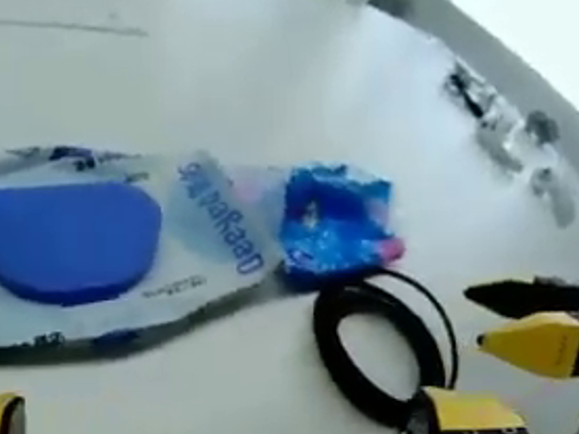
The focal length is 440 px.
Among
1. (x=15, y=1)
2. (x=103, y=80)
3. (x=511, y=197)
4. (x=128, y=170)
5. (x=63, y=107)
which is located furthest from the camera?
(x=511, y=197)

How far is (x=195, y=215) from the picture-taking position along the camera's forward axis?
0.257 m

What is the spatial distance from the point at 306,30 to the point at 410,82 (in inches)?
9.50

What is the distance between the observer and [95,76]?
0.327 meters

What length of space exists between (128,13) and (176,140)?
0.237m

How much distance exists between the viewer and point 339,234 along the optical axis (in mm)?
319

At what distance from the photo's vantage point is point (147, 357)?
193 millimetres

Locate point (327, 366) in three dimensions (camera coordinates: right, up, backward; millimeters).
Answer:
(24, -85, -244)

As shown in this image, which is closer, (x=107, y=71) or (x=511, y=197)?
(x=107, y=71)

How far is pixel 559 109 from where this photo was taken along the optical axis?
6.220ft

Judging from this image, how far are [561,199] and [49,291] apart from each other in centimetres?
93.2

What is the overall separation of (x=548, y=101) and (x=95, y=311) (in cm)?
233.5

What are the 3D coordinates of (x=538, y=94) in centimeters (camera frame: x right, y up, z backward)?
(130.3, 60.0, -196.0)

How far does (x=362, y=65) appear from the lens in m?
0.730

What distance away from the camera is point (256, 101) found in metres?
0.428

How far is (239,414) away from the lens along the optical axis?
197 mm

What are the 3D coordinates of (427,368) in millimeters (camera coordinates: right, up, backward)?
(95, -100, -276)

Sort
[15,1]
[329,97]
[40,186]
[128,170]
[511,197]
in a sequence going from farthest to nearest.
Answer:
[511,197], [329,97], [15,1], [128,170], [40,186]

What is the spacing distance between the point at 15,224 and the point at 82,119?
121 mm

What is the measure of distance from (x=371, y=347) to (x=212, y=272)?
4.58 inches

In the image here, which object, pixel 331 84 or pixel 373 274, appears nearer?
pixel 373 274

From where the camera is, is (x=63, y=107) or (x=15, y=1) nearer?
(x=63, y=107)

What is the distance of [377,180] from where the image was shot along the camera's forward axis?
1.171 ft
